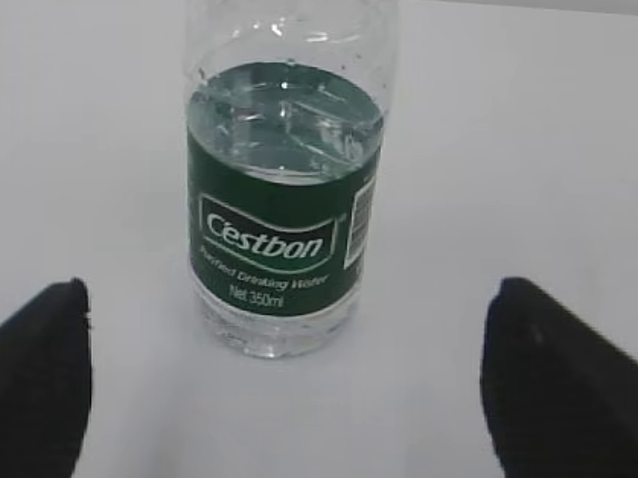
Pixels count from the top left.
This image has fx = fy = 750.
Prompt: For the fingers to point straight at the bottle, how much horizontal and vertical travel is needed, in cm?
Response: left by 0.3 cm, then up by 0.4 cm

Prompt: How far must the fingertips go to be at the green label, in cm?
Response: 8.9 cm

Prompt: How much farther forward along the tool axis is the bottle than the fingertips, in cm?
Response: 7.8 cm

